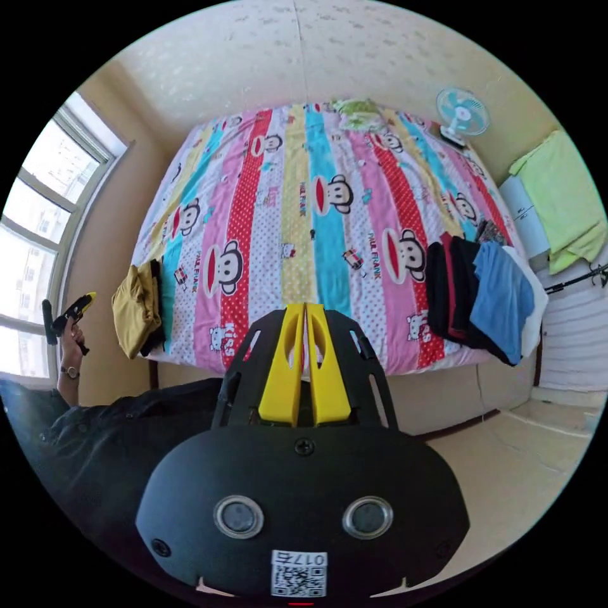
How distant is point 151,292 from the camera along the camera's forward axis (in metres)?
0.535

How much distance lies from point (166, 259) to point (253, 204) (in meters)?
0.447

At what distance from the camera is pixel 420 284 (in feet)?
1.719

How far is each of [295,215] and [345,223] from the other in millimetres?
186

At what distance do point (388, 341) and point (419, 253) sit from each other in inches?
13.40

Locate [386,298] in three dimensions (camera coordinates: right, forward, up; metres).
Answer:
(0.266, 0.535, 0.040)

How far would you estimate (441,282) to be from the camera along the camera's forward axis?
470mm

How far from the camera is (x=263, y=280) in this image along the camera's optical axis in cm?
57.5

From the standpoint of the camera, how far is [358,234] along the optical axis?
57.8 cm

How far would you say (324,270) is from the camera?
56.4cm

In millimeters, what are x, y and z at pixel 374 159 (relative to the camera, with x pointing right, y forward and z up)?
(332, 615, 712)

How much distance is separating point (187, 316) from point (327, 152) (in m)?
0.938

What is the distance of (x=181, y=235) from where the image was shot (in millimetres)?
635

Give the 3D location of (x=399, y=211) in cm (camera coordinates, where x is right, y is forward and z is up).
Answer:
(36.9, 56.6, 38.7)

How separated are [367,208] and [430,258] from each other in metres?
0.301

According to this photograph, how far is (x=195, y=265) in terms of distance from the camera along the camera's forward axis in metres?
0.610

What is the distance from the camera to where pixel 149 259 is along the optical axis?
0.630 metres

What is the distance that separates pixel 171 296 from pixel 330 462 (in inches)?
30.85
